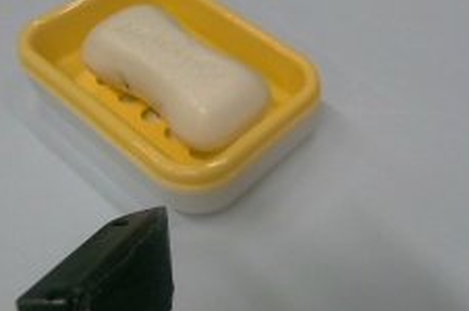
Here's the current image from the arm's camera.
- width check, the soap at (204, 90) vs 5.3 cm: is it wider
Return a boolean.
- false
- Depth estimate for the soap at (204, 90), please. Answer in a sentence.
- The distance between the lens and the soap at (204, 90) is 19.6 cm.
